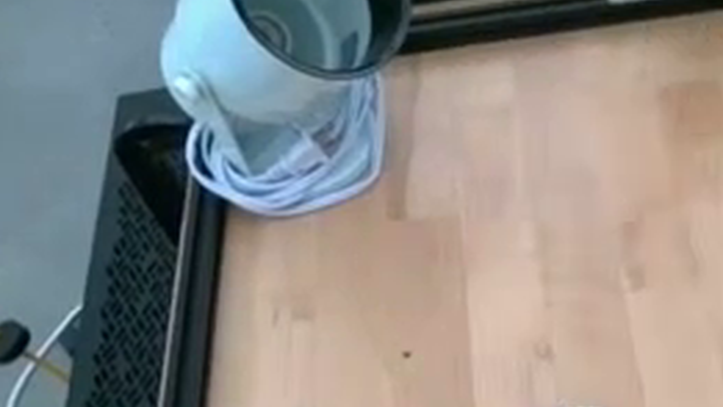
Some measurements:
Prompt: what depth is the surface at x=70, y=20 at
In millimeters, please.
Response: 2339

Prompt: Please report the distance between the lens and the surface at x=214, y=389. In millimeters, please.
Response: 544

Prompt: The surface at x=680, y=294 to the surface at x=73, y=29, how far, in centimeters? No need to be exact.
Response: 206

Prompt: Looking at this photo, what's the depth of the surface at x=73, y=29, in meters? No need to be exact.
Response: 2.32

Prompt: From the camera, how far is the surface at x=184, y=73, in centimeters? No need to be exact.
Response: 56

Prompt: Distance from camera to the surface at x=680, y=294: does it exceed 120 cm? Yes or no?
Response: no

